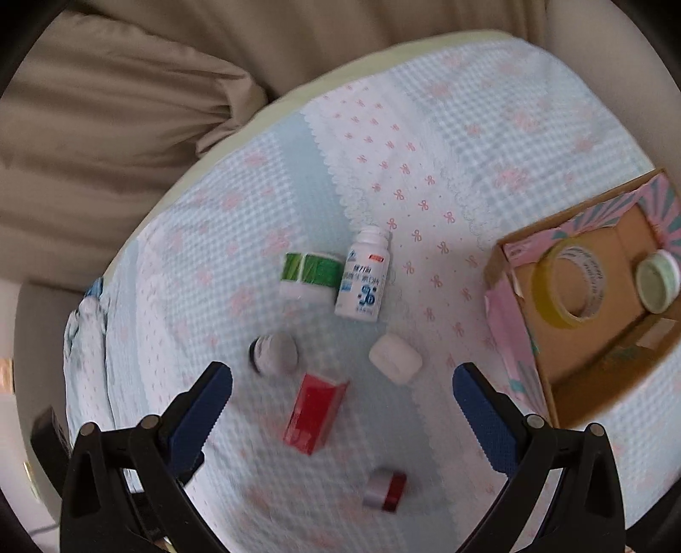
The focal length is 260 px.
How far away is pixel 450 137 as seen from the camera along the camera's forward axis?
0.999 feet

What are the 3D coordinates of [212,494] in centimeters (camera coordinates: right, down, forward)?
(-25.1, 39.8, 34.4)

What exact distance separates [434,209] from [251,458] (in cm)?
44.7

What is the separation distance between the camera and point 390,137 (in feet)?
1.117

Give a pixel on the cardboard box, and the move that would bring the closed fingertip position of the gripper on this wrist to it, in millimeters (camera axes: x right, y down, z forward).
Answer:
[524, 323], offset (137, -12, 32)

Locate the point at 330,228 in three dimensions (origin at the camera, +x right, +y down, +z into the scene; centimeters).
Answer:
(-1.5, -8.6, 35.2)

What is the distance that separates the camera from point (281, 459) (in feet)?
1.036

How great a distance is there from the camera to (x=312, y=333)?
337 mm

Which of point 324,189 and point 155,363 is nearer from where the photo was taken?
point 324,189

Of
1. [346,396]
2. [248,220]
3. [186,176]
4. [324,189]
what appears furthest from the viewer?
[186,176]

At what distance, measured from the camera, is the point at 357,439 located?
0.286 metres

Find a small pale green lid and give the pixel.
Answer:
[658, 285]

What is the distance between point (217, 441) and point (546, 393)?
47.0cm

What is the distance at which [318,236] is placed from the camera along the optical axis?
0.357 meters

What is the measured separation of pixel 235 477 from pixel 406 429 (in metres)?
0.309

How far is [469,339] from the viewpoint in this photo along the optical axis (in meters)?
0.263

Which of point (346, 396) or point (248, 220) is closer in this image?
point (346, 396)

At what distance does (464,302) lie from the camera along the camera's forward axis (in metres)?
0.272

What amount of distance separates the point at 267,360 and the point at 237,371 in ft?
0.352
